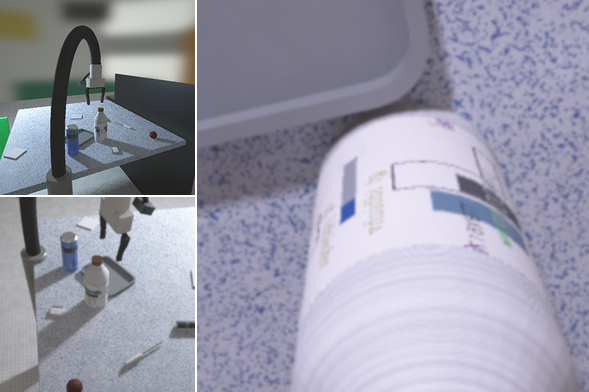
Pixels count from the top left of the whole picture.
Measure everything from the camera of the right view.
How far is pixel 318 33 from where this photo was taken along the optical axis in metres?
0.277

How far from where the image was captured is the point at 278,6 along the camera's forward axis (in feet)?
0.892

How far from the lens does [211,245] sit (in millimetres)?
315

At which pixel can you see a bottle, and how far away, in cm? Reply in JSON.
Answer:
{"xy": [431, 370], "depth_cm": 16.9}

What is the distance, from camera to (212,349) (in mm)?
336

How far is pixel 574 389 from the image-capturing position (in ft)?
0.625
